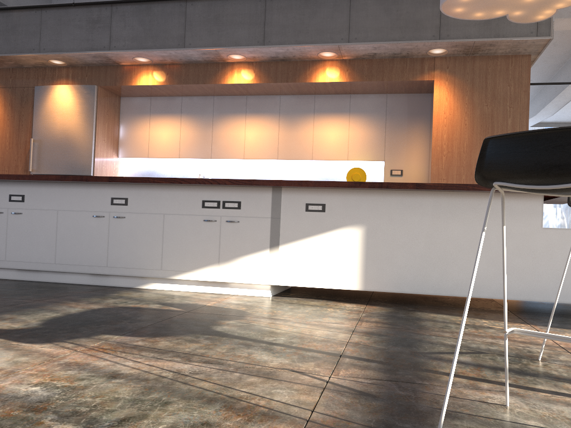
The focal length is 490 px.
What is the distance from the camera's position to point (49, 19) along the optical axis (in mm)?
6364

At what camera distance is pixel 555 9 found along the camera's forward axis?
446 cm

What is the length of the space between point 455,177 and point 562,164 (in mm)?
4791

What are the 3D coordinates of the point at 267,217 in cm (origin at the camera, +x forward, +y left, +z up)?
(407, 32, 6)

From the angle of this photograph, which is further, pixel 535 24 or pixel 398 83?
pixel 398 83

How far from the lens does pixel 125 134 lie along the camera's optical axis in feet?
23.8

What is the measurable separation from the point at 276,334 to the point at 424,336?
2.67 ft

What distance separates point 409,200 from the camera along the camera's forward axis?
3.86m

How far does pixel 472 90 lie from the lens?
5.82m

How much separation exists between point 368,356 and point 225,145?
17.2ft

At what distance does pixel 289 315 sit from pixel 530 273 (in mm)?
1852

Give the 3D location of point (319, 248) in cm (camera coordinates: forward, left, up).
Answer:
(399, -11, -19)

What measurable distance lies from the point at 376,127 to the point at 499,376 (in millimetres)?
4962

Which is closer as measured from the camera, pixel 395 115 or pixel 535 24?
pixel 535 24

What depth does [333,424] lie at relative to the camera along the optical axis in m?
1.42

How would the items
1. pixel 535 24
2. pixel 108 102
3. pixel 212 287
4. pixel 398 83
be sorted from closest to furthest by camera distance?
pixel 212 287, pixel 535 24, pixel 398 83, pixel 108 102

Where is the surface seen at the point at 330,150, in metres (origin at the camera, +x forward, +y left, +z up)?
(6.68, -0.32, 1.00)

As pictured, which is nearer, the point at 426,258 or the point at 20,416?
the point at 20,416

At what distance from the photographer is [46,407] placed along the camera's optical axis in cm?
146

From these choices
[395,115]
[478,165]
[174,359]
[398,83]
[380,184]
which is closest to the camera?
[478,165]

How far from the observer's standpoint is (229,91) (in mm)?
6740

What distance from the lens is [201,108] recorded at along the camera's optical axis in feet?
23.1

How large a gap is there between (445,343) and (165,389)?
1.52 m
